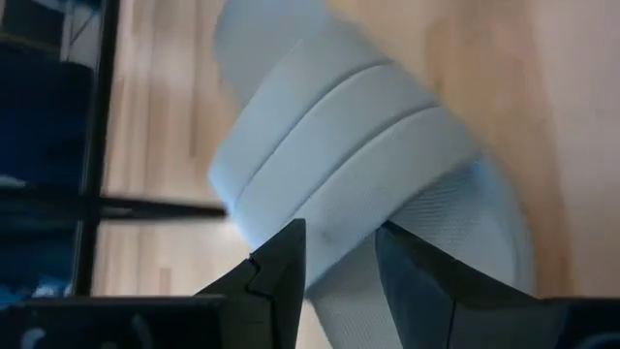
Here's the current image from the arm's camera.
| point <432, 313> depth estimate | 66 millimeters. |
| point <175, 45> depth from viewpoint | 337 millimeters. |
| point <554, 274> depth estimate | 115 millimeters. |
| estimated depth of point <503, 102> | 135 millimeters. |
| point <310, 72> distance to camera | 126 millimeters. |
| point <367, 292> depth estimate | 136 millimeters. |
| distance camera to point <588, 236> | 111 millimeters. |
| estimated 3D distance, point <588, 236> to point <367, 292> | 84 millimeters. |
